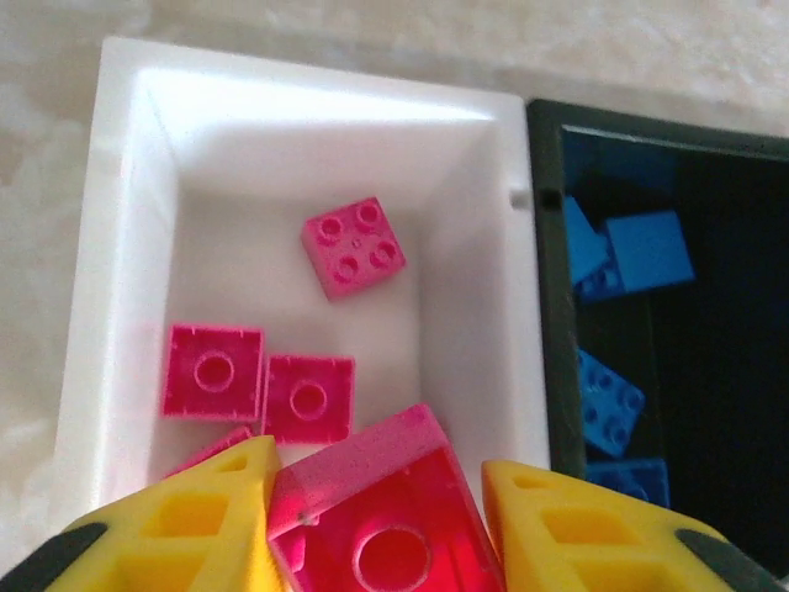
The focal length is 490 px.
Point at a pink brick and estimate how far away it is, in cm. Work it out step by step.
Pixel: (374, 514)
Edge pixels: (282, 569), (470, 494)
Size in the image = √((470 − 282)² + (569 − 494)²) = 202 px
True size ≈ 3.2 cm
Depth = focal length × true size ÷ size in the image = 490 × 3.2 ÷ 202 = 7.8 cm
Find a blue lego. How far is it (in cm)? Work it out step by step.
Pixel: (612, 403)
Edge pixels: (610, 371), (616, 457)
Size in the image = √((616 − 610)² + (457 − 371)²) = 86 px
True size ≈ 3.6 cm
Depth = focal length × true size ÷ size in the image = 490 × 3.6 ÷ 86 = 20.5 cm
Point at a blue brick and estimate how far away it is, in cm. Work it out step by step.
Pixel: (647, 243)
Edge pixels: (638, 215), (659, 286)
Size in the image = √((659 − 638)² + (286 − 215)²) = 74 px
True size ≈ 3.2 cm
Depth = focal length × true size ÷ size in the image = 490 × 3.2 ÷ 74 = 21.2 cm
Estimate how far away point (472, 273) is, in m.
0.163
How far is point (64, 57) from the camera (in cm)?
19.5
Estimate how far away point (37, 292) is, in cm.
17.9
